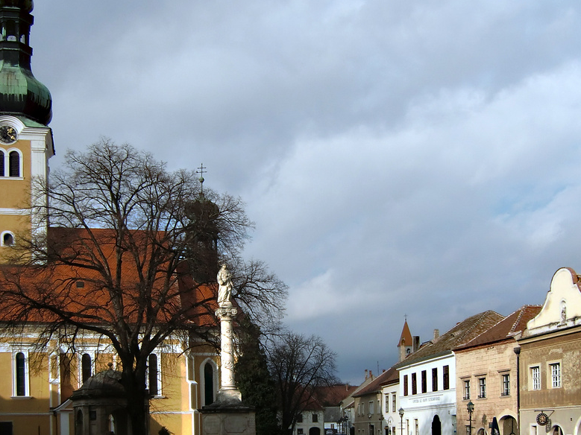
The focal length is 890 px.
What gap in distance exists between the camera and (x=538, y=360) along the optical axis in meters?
39.2

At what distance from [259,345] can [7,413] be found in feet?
92.8

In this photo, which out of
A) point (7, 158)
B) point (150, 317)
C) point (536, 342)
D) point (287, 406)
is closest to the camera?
point (150, 317)

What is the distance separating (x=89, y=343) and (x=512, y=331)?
25953 millimetres

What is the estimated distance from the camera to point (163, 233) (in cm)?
3501

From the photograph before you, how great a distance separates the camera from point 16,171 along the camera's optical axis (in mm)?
59445

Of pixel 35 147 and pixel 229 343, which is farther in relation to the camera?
pixel 35 147

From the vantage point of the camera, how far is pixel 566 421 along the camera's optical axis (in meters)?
36.6

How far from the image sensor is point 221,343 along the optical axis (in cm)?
3579

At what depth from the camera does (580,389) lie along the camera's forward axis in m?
35.5

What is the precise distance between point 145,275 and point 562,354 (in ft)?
59.7

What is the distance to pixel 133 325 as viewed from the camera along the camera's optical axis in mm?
34482

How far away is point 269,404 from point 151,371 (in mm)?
14361

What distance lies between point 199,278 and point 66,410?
80.6 feet

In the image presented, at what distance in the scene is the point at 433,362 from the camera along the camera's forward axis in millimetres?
53941

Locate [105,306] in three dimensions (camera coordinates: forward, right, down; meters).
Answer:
(35.89, -7.57, 3.65)

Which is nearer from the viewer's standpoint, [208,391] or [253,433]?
[253,433]

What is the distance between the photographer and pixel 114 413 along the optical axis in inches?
1594

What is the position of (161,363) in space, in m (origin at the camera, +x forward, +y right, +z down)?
(57.66, -8.50, 9.65)

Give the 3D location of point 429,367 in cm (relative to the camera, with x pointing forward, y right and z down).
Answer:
(5476, 865, 935)

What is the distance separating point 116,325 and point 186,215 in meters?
5.00

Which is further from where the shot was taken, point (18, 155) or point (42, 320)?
point (18, 155)

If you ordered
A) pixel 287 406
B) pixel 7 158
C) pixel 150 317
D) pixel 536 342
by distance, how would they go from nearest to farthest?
pixel 150 317 < pixel 536 342 < pixel 7 158 < pixel 287 406
